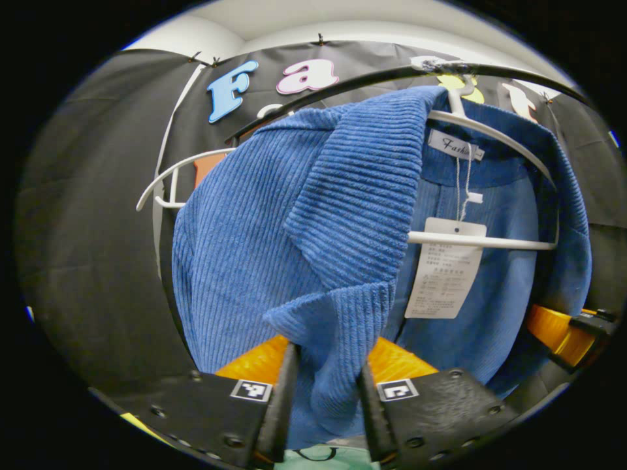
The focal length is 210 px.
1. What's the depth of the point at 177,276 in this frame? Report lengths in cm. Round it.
13 cm
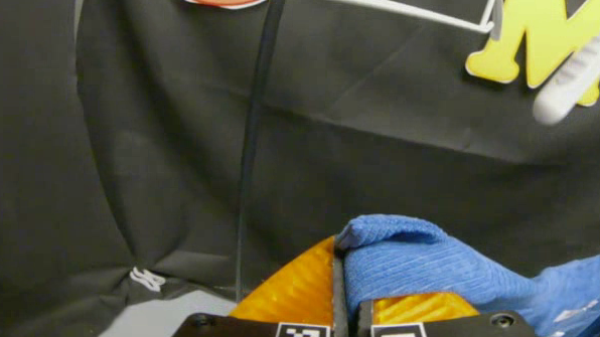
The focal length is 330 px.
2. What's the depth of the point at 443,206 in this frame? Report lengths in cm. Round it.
69 cm
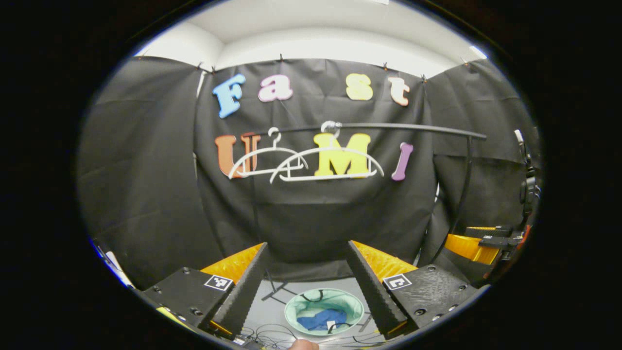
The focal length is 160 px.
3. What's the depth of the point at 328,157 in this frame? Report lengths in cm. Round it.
88 cm
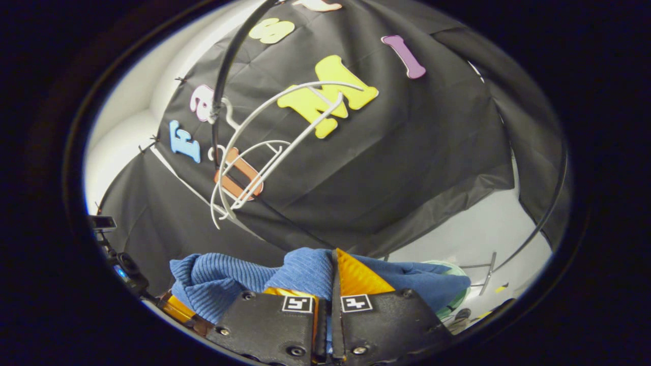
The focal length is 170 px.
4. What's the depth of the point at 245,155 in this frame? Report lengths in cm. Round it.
73 cm
